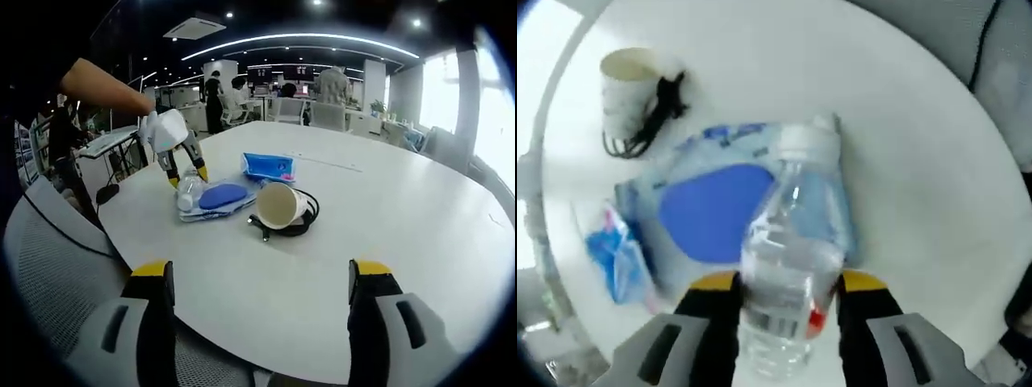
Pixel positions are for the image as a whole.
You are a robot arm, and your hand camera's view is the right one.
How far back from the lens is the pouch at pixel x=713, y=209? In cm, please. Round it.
Close to 14 centimeters.
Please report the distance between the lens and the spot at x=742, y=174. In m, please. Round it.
Roughly 0.14 meters from the viewpoint.
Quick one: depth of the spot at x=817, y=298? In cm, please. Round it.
It's about 8 centimeters away.
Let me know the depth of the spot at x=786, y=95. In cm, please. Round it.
Somewhere near 14 centimeters.
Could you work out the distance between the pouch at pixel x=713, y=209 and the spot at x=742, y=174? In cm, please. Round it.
The distance is about 3 centimeters.
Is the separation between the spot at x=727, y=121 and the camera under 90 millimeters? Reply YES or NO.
NO.
